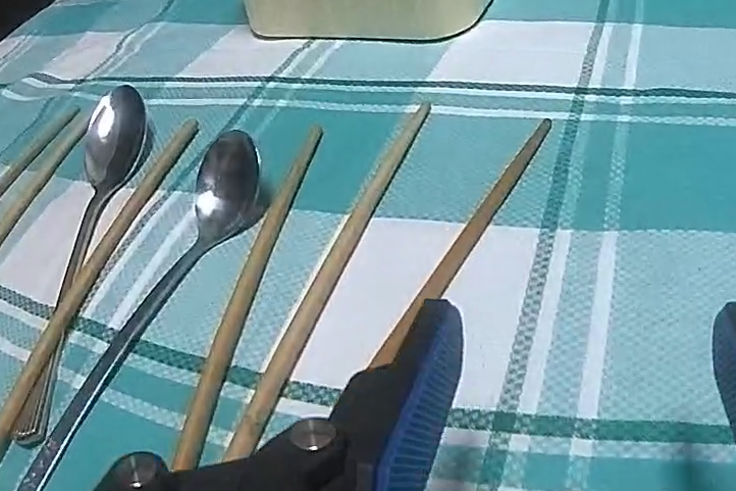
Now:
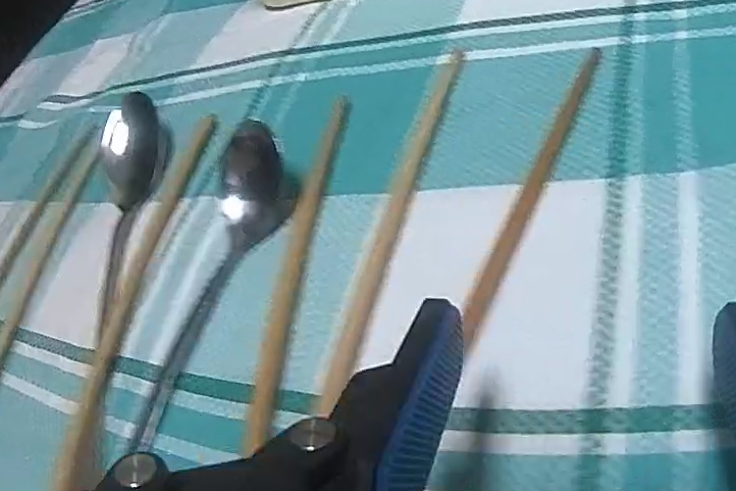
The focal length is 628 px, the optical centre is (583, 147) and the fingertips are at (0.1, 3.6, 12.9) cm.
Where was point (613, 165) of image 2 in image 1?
[548, 219]
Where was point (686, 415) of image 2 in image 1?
[584, 427]
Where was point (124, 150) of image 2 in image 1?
[108, 136]
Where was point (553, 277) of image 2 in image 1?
[483, 302]
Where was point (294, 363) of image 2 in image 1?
[245, 345]
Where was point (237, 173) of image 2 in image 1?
[214, 175]
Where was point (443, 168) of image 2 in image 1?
[399, 201]
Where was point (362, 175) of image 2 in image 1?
[326, 195]
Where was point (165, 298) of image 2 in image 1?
[130, 272]
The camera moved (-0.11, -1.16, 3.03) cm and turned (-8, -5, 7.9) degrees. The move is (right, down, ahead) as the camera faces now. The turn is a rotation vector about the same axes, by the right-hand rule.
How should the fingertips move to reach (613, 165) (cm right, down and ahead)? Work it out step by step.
Same point in image 1: (548, 219)
Lens distortion: small
With the camera's turn undone = (548, 219) rotated by (8, 5, -7.9) degrees = (607, 132)
Disparity in y = 132 - 165 = -33 px
Pixels from centre = 132 - 147 = -15 px
Depth = (focal length · move down - pixels from centre · move ahead) / disparity = (628 · (-1.16) - (-15) · 3.03) / (-33) = (-728.48 - (-45.45)) / (-33) = -683.03 / (-33) = 20.7 cm
Right of the camera = (x - centre x) · depth / focal length = (613 - 583) · 20.7 / 628 = 1.0 cm
Down from the camera = (y - centre y) · depth / focal length = (165 - 147) · 20.7 / 628 = 0.6 cm
Offset = (right, down, depth) - fingertips = (1.0, 0.6, 20.7) - (0.1, 3.6, 12.9) = (0.9, -3.0, 7.8) cm
Would closing now pinch that exact spot? no
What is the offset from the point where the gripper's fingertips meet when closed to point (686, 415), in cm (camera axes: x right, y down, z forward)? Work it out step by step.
Same point in image 1: (584, 427)
Lens distortion: large, but it has little effect on this depth
With the camera's turn undone = (584, 427) rotated by (8, 5, -7.9) degrees = (668, 323)
Disparity in y = 323 - 415 = -92 px
Pixels from centre = 323 - 147 = 176 px
Depth = (focal length · move down - pixels from centre · move ahead) / disparity = (628 · (-1.16) - 176 · 3.03) / (-92) = (-728.48 - 533.28) / (-92) = -1261.76 / (-92) = 13.7 cm
Right of the camera ≈ 2.4 cm
Down from the camera ≈ 6.3 cm
Offset = (right, down, depth) - fingertips = (2.4, 6.3, 13.7) - (0.1, 3.6, 12.9) = (2.3, 2.7, 0.8) cm
Would closing now pinch that exact spot? no
